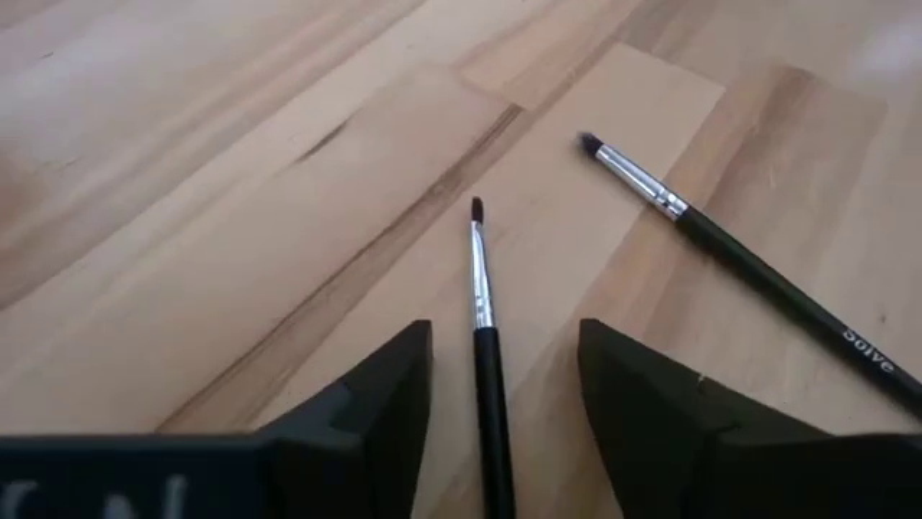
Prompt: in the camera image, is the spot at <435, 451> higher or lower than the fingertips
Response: The spot at <435, 451> is lower in the camera image.

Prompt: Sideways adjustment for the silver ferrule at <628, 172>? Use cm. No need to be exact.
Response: That's 4 centimeters to the right.

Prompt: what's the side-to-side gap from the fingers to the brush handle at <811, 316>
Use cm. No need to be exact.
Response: Close to 8 centimeters to the right.

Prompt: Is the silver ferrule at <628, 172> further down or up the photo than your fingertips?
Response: In the photo, the silver ferrule at <628, 172> appears further up.

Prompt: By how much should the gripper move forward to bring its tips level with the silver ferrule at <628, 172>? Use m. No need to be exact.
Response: Around 0.04 meters forward.

